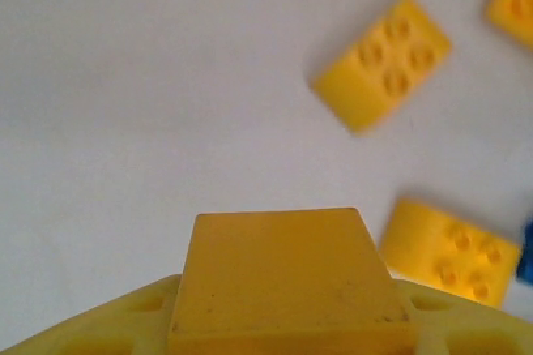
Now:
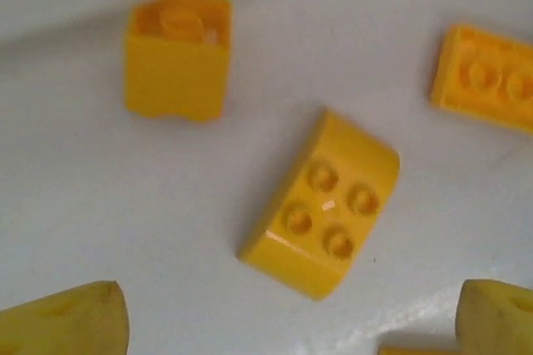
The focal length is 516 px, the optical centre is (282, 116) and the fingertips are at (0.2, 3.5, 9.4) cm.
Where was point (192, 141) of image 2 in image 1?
out of view
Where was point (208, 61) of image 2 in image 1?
out of view
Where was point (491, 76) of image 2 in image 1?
out of view
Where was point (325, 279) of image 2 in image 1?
[375, 107]
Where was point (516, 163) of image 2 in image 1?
out of view
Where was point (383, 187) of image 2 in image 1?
[439, 53]
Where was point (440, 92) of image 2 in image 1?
[494, 9]
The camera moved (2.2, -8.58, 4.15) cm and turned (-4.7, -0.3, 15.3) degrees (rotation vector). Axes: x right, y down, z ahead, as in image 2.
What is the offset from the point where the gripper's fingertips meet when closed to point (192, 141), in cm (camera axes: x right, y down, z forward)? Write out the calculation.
Match in image 1: out of view, so can't triangulate
Depth by eye ≈ 18.2 cm
Right of the camera = (x - centre x) * depth / focal length = (192 - 282) * 18.2 / 516 = -3.2 cm
Down from the camera = (y - centre y) * depth / focal length = (141 - 116) * 18.2 / 516 = 0.9 cm
From the fingertips = (right, down, depth) - fingertips = (-3.2, 0.9, 18.2) - (0.2, 3.5, 9.4) = (-3.4, -2.6, 8.8) cm
Between the fingers? no
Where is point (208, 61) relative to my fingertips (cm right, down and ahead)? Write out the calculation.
Match in image 1: out of view, so can't triangulate
Depth by eye ≈ 15.7 cm
Right of the camera = (x - centre x) * depth / focal length = (208 - 282) * 15.7 / 516 = -2.3 cm
Down from the camera = (y - centre y) * depth / focal length = (61 - 116) * 15.7 / 516 = -1.7 cm
From the fingertips = (right, down, depth) - fingertips = (-2.3, -1.7, 15.7) - (0.2, 3.5, 9.4) = (-2.5, -5.2, 6.3) cm
Between the fingers? no
